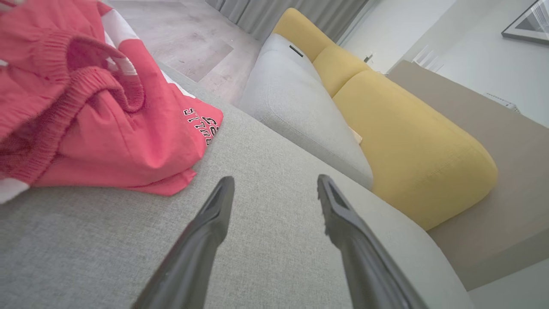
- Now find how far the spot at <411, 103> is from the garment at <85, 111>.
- Roughly 119.1 cm.
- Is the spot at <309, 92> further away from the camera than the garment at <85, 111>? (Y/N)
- Y.
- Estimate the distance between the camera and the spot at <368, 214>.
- Roughly 43.3 cm.
